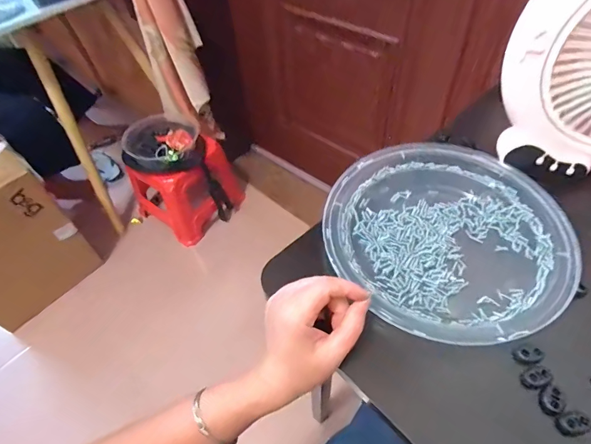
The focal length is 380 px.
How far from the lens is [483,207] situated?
0.419 m

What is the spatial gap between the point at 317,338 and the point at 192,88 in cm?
123.6

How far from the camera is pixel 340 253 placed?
0.386 metres

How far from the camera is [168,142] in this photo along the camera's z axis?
51.07 inches

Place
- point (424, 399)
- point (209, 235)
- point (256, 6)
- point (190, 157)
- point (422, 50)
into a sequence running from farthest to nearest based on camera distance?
point (209, 235)
point (256, 6)
point (190, 157)
point (422, 50)
point (424, 399)

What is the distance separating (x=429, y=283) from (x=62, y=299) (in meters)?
1.535

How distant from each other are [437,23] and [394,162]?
0.623 m

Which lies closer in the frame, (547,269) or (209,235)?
(547,269)

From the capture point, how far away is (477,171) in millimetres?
450

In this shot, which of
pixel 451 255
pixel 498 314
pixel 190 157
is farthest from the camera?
pixel 190 157

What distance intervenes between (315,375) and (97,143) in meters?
1.968

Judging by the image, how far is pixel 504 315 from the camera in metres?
0.342

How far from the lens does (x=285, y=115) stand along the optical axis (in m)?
1.568

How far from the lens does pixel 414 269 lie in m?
0.374

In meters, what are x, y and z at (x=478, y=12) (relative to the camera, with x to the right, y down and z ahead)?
(0.277, -0.316, 0.586)

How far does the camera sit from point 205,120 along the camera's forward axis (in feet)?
4.650

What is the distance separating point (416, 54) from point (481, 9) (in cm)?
38.7

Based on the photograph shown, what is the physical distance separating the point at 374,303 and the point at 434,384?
163 millimetres

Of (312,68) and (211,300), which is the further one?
(211,300)

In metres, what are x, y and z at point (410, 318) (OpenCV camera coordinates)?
(0.103, 0.086, 0.346)

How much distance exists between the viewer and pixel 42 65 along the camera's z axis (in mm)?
1445

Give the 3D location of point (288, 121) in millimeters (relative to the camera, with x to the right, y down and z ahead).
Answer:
(-31, -417, 1585)
